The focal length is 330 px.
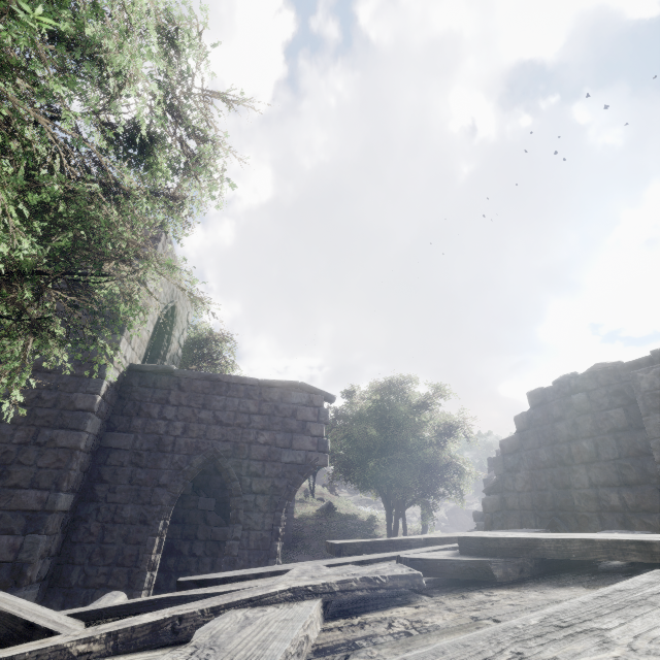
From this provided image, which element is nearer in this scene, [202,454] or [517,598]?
[517,598]

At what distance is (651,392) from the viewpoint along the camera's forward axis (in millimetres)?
5258

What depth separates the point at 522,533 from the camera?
8.57 feet

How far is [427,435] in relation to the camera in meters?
15.8

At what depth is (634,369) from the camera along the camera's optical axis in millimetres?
5867

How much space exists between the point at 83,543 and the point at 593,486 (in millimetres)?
10885

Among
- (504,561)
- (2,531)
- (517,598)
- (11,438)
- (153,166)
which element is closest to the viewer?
(517,598)

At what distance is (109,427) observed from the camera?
28.7ft

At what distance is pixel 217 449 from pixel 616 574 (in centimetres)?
862

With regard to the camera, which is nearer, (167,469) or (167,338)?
(167,469)

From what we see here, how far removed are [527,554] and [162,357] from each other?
506 inches

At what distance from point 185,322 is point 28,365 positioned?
1354cm

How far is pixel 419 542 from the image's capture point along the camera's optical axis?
3.99m

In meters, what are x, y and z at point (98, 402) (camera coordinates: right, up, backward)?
(-5.59, -1.76, -7.97)

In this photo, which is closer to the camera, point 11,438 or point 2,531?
point 2,531

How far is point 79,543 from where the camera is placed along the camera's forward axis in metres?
7.55

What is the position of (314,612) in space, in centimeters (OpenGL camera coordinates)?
(-8, -139, -163)

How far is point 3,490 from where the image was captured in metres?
6.82

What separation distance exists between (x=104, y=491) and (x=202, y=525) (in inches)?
146

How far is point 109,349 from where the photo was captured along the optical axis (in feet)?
9.55

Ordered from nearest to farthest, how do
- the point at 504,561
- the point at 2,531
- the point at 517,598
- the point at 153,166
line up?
the point at 517,598, the point at 504,561, the point at 153,166, the point at 2,531

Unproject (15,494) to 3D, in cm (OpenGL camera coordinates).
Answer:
(-646, -339, -679)

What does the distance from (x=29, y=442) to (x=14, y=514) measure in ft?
4.58
